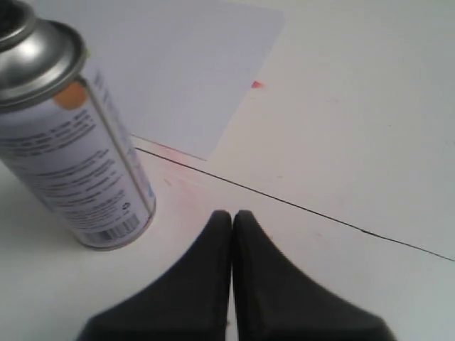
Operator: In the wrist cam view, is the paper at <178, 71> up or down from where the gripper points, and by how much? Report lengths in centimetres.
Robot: 3 up
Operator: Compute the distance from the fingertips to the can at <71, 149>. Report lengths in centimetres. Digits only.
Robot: 9
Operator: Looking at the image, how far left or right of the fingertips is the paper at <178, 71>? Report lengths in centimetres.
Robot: 5 left
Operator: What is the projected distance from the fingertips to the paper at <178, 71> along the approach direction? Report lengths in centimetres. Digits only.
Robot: 25
